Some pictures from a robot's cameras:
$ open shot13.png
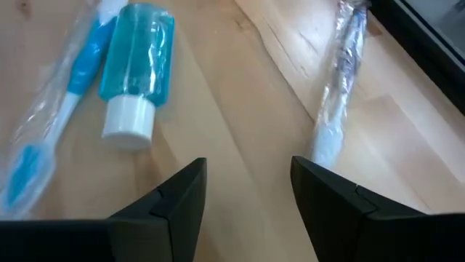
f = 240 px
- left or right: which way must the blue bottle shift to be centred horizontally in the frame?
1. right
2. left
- 1.
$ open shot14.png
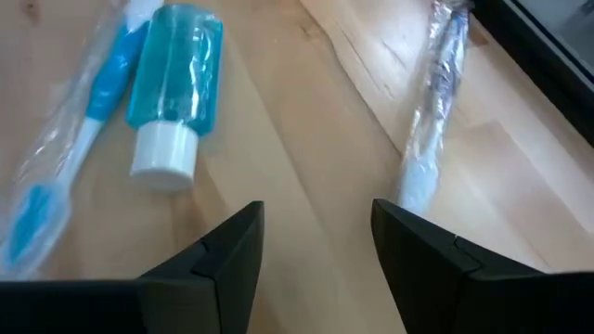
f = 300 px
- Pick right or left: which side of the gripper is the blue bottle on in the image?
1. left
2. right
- 1.
